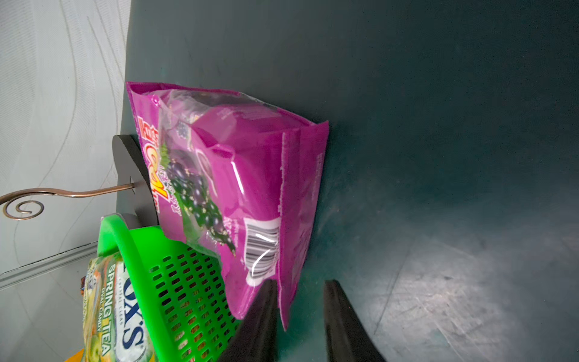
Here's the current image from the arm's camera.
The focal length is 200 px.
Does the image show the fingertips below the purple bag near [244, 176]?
Yes.
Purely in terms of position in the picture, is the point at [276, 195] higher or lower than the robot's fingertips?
In the picture, the point at [276, 195] appears higher than the robot's fingertips.
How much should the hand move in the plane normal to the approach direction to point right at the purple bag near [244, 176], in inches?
Move the gripper 1.0 inches left and 1.7 inches up.
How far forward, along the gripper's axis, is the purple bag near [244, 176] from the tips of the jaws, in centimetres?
It's 2.7 centimetres.
